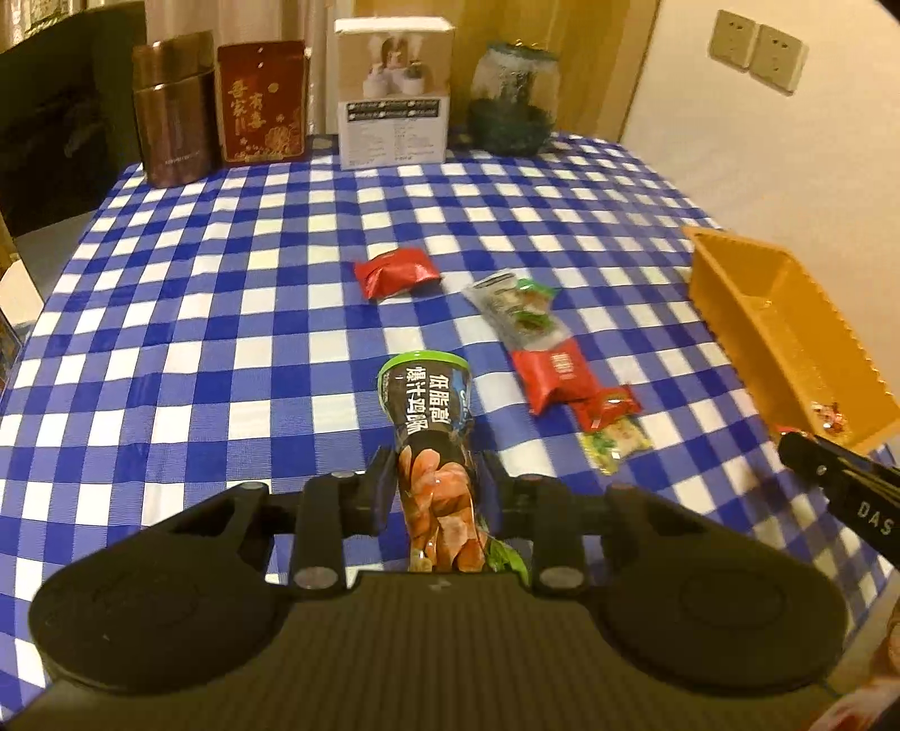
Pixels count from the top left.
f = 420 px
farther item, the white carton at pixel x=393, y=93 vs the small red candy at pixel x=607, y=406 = white carton
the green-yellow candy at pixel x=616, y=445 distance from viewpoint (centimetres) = 24.5
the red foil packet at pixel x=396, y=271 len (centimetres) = 6.2
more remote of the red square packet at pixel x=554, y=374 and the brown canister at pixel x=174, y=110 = brown canister
